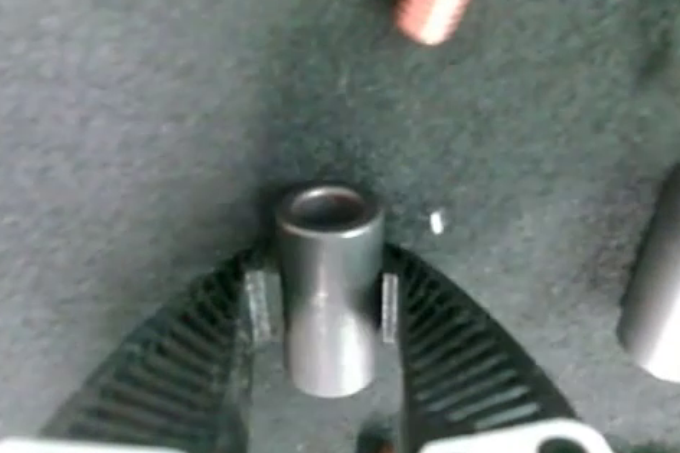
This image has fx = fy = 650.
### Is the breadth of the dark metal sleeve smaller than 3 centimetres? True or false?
true

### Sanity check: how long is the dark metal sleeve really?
3.9 centimetres

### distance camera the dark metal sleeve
10.7 centimetres

